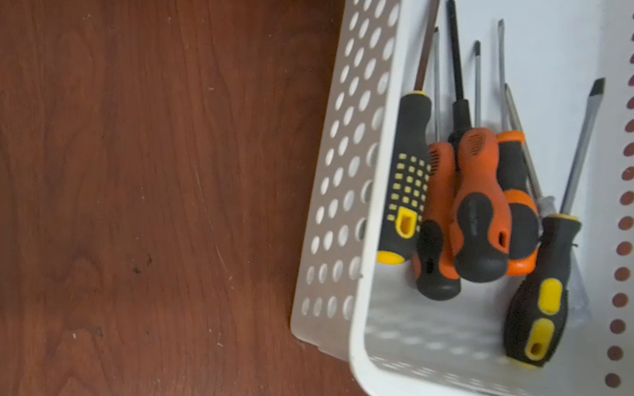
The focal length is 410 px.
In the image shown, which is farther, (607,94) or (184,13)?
(607,94)

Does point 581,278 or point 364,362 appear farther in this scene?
point 581,278

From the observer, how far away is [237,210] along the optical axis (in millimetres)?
225

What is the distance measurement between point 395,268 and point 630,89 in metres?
0.197

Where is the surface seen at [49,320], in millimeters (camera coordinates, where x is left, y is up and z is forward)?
(130, -55, 173)

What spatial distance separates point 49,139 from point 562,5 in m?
0.349

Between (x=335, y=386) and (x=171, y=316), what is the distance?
0.099m

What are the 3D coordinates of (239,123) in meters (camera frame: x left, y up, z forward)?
(0.046, 0.039, 0.236)

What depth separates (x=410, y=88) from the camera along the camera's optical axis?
0.288 metres

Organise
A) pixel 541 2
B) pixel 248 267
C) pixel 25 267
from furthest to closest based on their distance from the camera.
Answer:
pixel 541 2 → pixel 248 267 → pixel 25 267

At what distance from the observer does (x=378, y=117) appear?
0.623 feet

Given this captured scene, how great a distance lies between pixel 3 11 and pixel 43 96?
4.6 cm

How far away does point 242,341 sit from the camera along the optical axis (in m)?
0.213

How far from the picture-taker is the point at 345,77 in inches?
9.33

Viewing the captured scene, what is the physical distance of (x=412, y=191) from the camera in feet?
0.780

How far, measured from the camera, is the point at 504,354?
278 mm

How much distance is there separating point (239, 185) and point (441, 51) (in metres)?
0.160

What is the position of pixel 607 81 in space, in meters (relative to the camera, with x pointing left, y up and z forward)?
(-0.188, 0.070, 0.348)

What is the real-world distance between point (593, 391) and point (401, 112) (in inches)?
7.56

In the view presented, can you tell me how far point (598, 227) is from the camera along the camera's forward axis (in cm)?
32.1

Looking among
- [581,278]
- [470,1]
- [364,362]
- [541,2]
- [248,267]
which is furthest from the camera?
[541,2]

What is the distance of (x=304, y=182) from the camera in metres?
0.246

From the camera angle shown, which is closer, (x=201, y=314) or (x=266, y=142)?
(x=201, y=314)
